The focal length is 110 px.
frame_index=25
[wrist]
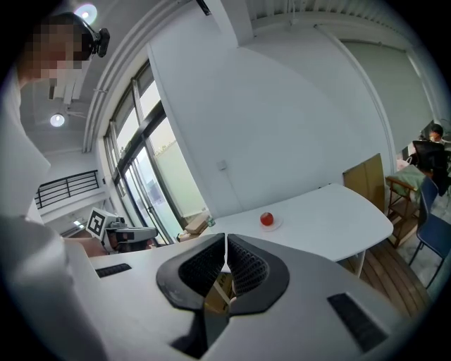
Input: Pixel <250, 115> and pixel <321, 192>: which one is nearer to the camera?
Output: pixel <321, 192>
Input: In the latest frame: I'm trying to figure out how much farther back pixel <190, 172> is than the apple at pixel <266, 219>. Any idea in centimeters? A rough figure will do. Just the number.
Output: 55
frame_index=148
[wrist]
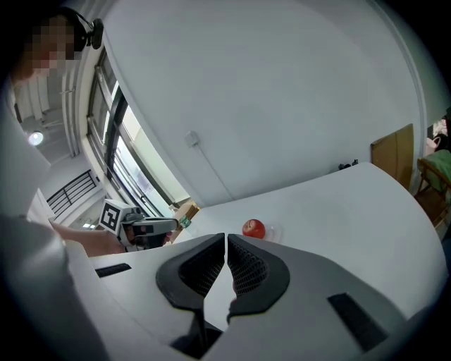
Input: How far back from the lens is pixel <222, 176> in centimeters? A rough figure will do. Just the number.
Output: 73
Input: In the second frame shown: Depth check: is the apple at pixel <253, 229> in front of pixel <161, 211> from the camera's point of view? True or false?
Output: True.
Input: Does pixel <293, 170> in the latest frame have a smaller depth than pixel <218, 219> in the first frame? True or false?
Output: True.
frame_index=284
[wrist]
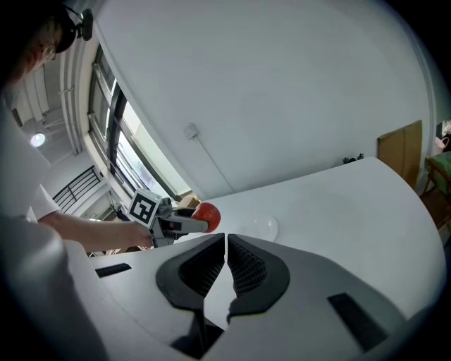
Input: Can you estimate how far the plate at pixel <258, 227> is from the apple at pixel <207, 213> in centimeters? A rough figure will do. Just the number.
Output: 23
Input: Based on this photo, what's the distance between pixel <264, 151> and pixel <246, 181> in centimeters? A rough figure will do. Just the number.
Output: 24
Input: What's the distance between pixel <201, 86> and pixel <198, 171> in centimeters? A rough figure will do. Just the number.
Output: 56
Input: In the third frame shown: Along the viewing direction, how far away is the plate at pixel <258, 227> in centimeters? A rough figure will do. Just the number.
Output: 37
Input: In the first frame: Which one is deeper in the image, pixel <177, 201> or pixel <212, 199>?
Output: pixel <177, 201>
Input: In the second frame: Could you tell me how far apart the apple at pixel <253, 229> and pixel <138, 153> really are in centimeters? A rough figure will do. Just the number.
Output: 185
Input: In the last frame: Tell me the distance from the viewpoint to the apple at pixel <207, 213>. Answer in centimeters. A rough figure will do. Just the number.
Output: 23
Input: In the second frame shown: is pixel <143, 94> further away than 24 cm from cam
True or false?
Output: True.
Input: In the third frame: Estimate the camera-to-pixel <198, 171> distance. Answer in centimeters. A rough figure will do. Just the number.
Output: 79
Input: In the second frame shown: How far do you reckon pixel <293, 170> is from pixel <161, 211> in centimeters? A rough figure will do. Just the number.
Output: 224
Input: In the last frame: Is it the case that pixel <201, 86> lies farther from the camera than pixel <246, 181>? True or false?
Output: False.
